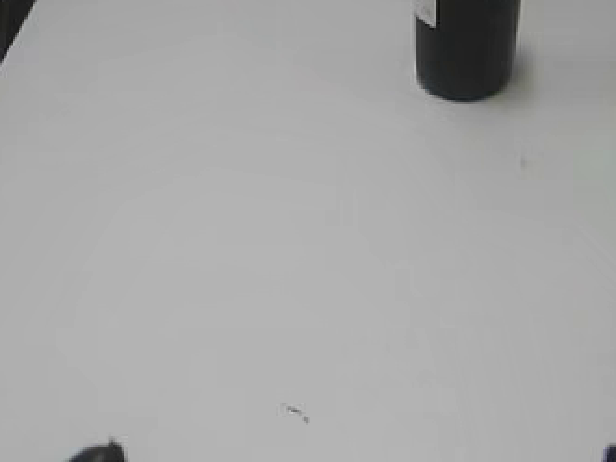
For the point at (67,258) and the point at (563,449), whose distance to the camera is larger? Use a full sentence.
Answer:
Between the point at (67,258) and the point at (563,449), the object deeper in the scene is the point at (67,258).
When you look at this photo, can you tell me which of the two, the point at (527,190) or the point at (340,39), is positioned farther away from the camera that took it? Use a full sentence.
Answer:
Between the point at (527,190) and the point at (340,39), the one lying at greater depth is the point at (340,39).
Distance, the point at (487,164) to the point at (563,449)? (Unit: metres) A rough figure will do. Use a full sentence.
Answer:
The 3D distance between the point at (487,164) and the point at (563,449) comes to 0.18 metres.
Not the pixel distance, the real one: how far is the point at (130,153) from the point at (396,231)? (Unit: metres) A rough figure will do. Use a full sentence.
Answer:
The straight-line distance between the point at (130,153) and the point at (396,231) is 0.16 metres.
